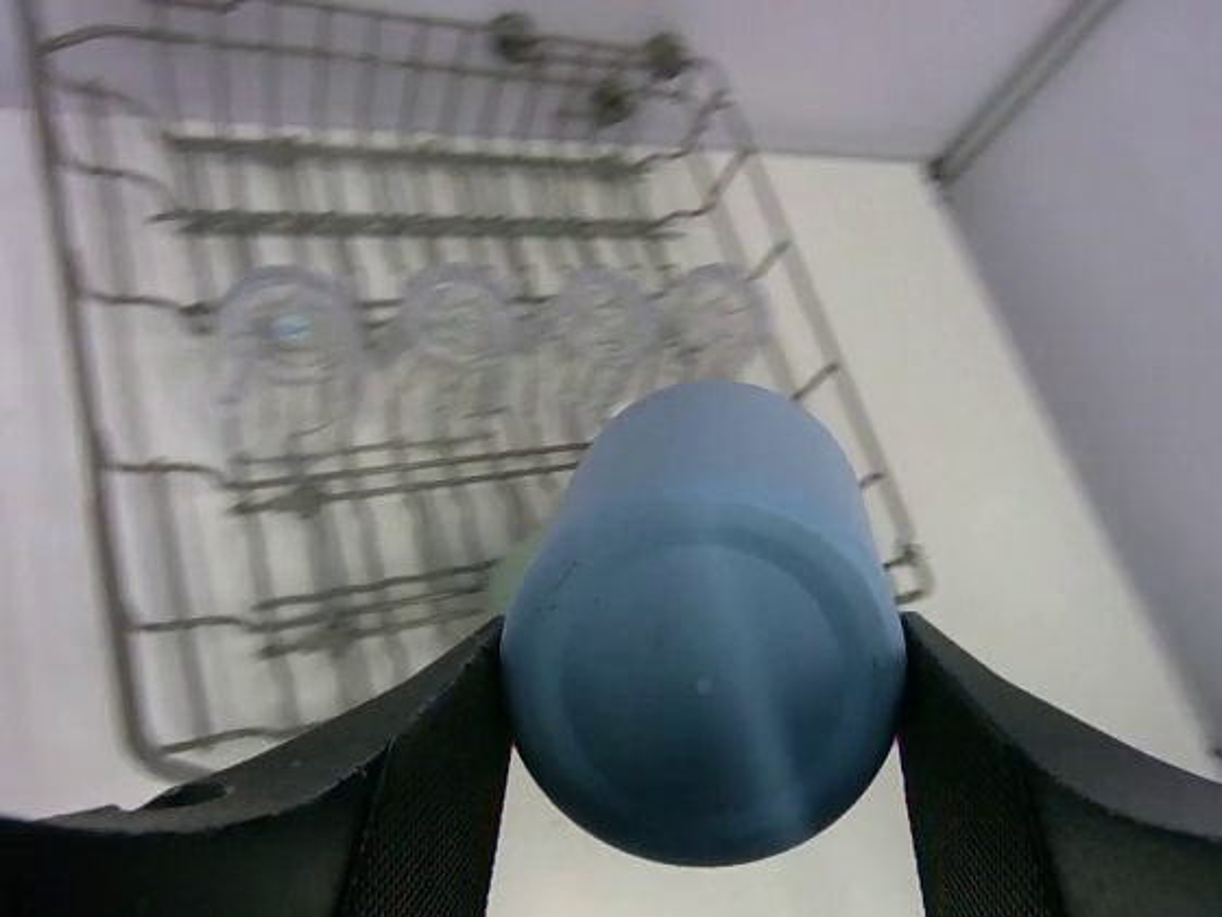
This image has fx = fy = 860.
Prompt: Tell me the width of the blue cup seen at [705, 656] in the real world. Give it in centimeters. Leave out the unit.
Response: 5.8

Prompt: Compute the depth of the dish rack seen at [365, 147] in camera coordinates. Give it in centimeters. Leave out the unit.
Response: 59.3

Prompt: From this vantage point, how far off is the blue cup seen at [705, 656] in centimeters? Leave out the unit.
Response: 12.3

